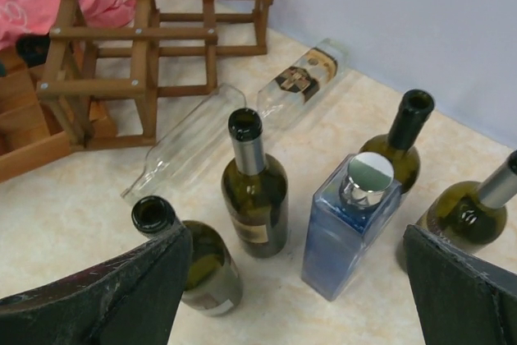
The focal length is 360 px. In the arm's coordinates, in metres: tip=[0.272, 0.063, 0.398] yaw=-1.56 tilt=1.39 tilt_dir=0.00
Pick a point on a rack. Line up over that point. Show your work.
Rack: pixel (68, 88)
Where the gripper would land: (282, 340)
Gap right in the image ≈ -0.283 m
Gap up in the image ≈ 0.272 m
Image right, in the arm's axes = (cos(yaw), sin(yaw)) = (cos(-1.56), sin(-1.56)) = (0.011, -1.000)
Image up, in the arm's axes = (-sin(yaw), cos(yaw)) = (1.000, 0.011)
Move = gap right × image right + gap up × image up = -0.283 × (0.011, -1.000) + 0.272 × (1.000, 0.011) = (0.269, 0.286) m
Target = tip + move = (0.272, 0.063) + (0.269, 0.286) = (0.541, 0.349) m
Distance to move = √(0.269² + 0.286²) = 0.393 m
Lined up already (within 0.02 m)? 0.393 ≥ 0.02, so no
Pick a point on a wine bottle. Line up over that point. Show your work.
Wine bottle: pixel (392, 144)
Where the gripper would land: (282, 340)
Gap right in the image ≈ 0.103 m
Gap up in the image ≈ 0.159 m
Image right, in the arm's axes = (cos(yaw), sin(yaw)) = (cos(-1.56), sin(-1.56)) = (0.011, -1.000)
Image up, in the arm's axes = (-sin(yaw), cos(yaw)) = (1.000, 0.011)
Move = gap right × image right + gap up × image up = 0.103 × (0.011, -1.000) + 0.159 × (1.000, 0.011) = (0.160, -0.101) m
Target = tip + move = (0.272, 0.063) + (0.160, -0.101) = (0.432, -0.038) m
Distance to move = √(0.160² + (-0.101)²) = 0.189 m
Lined up already (within 0.02 m)? 0.189 ≥ 0.02, so no
